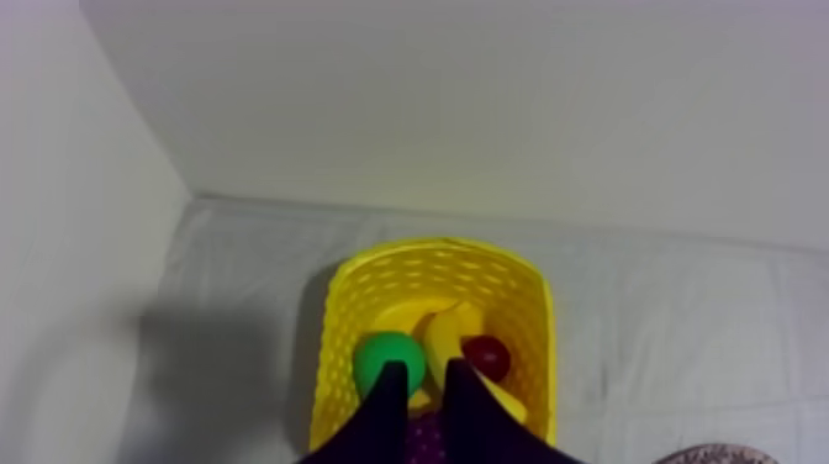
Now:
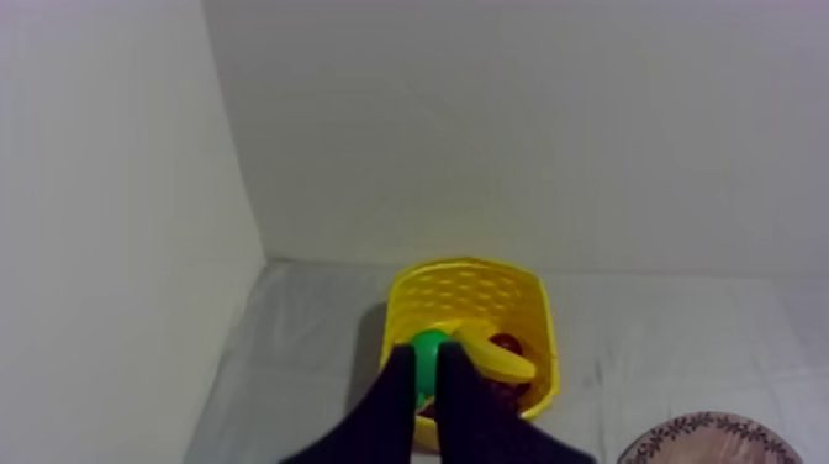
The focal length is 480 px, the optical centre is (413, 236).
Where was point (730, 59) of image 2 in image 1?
out of view
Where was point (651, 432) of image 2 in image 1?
out of view
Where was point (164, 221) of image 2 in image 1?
[18, 228]
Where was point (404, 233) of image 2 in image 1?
[360, 169]
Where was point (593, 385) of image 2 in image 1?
[597, 399]
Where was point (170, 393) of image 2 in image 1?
[81, 423]
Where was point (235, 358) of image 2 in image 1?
[156, 344]
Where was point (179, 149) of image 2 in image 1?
[22, 117]
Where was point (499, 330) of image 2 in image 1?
[484, 320]
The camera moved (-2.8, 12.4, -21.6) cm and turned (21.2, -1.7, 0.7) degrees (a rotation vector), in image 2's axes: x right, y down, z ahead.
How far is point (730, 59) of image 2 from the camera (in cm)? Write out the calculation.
Same point in image 1: out of view, so can't triangulate
Estimated depth ≈ 49.1 cm
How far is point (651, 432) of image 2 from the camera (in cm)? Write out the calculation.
Same point in image 1: out of view, so can't triangulate
Estimated depth ≈ 49.6 cm
